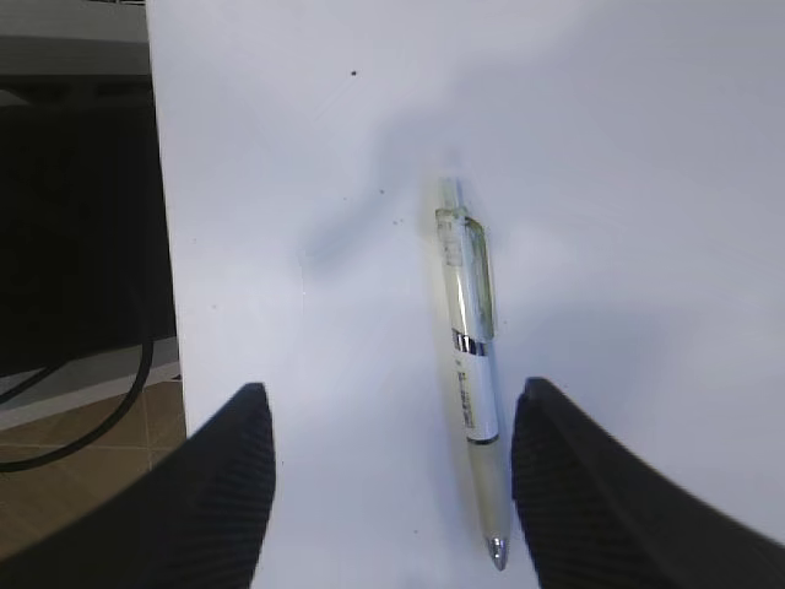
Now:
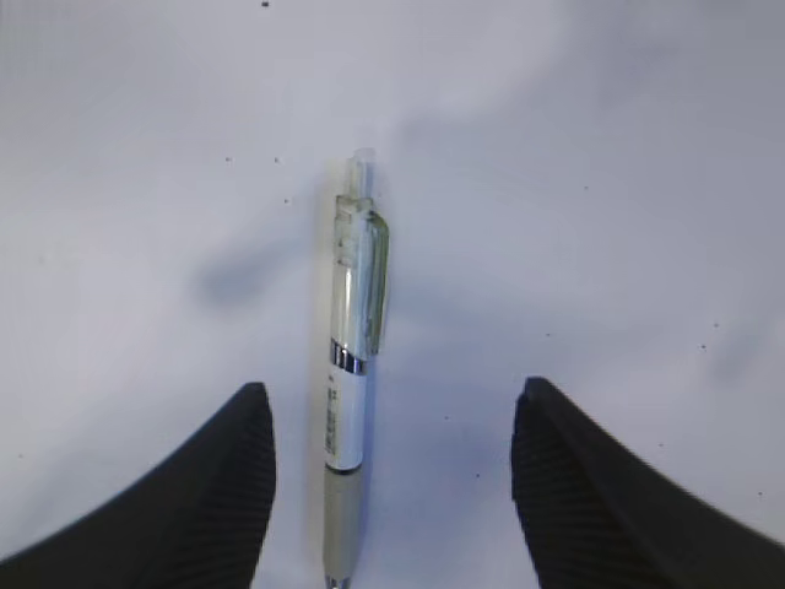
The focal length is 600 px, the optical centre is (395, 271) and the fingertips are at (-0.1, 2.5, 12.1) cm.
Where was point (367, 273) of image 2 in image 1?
[472, 269]
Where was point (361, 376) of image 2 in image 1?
[483, 357]
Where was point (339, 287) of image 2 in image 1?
[451, 285]
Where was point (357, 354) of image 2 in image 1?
[477, 338]
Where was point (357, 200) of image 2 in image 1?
[453, 210]
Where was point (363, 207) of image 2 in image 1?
[459, 215]
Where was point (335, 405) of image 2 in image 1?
[466, 385]
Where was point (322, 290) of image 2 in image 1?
[439, 289]
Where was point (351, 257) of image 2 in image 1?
[456, 257]
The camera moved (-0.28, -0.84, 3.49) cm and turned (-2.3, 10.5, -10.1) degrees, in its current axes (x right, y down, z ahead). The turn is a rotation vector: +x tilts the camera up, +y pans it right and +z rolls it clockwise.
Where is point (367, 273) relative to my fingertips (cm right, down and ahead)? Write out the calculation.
Same point in image 1: (472, 269)
Lens distortion: small
Corrected for the turn = (472, 269) rotated by (2.3, -10.5, 10.1) degrees = (363, 249)
Shift in y = 249 − 273 = -24 px
Pixels from centre = 249 − 271 = -22 px
Depth = (focal length × move down − pixels from centre × move ahead) / shift = (600 × (-0.84) − (-22) × 3.49) / (-24) = (-504 − (-76.78)) / (-24) = -427.22 / (-24) = 17.8 cm
Right of the camera = (x − centre x) × depth / focal length = (367 − 395) × 17.8 / 600 = -0.8 cm
Down from the camera = (y − centre y) × depth / focal length = (273 − 271) × 17.8 / 600 = 0.1 cm
From the fingertips = (right, down, depth) − fingertips = (-0.8, 0.1, 17.8) − (-0.1, 2.5, 12.1) = (-0.7, -2.4, 5.7) cm
If I closed now, would that point be between the fingertips? no
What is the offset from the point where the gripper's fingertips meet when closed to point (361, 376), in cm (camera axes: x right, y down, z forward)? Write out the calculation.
Same point in image 1: (483, 357)
Lens distortion: small
Corrected for the turn = (483, 357) rotated by (2.3, -10.5, 10.1) degrees = (359, 336)
Shift in y = 336 − 376 = -40 px
Pixels from centre = 336 − 271 = 65 px
Depth = (focal length × move down − pixels from centre × move ahead) / shift = (600 × (-0.84) − 65 × 3.49) / (-40) = (-504 − 226.85) / (-40) = -730.85 / (-40) = 18.3 cm
Right of the camera = (x − centre x) × depth / focal length = (361 − 395) × 18.3 / 600 = -1.0 cm
Down from the camera = (y − centre y) × depth / focal length = (376 − 271) × 18.3 / 600 = 3.2 cm
From the fingertips = (right, down, depth) − fingertips = (-1.0, 3.2, 18.3) − (-0.1, 2.5, 12.1) = (-0.9, 0.7, 6.2) cm
If I closed now, would that point be between the fingertips? no
